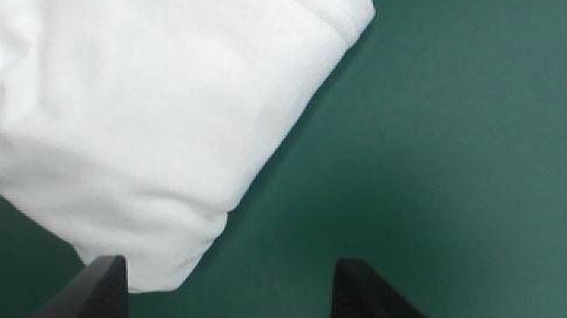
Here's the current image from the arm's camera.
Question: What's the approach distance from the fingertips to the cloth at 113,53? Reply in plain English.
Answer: The cloth at 113,53 lies ahead of the gripper tips, along the gripper axis, by 11.7 cm.

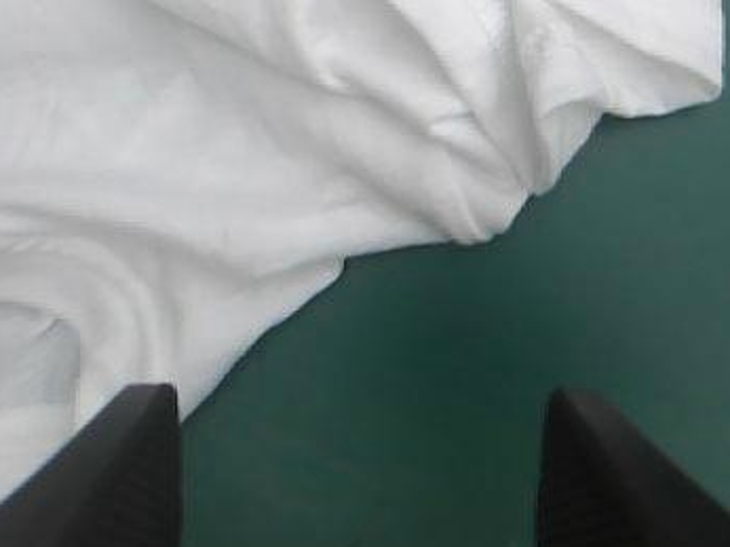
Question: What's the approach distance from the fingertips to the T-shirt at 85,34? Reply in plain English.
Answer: The T-shirt at 85,34 lies ahead of the gripper tips, along the gripper axis, by 15.8 cm.

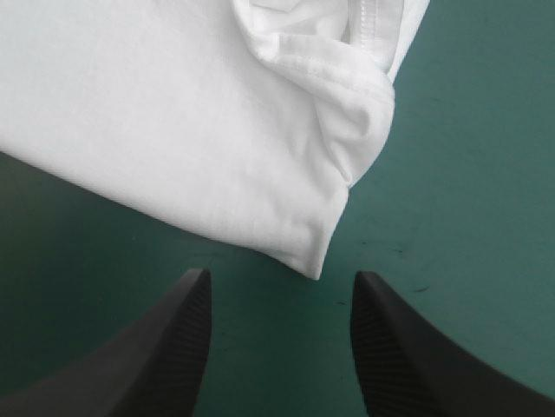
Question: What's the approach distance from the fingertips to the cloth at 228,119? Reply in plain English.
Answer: The cloth at 228,119 lies ahead of the gripper tips, along the gripper axis, by 13.2 cm.

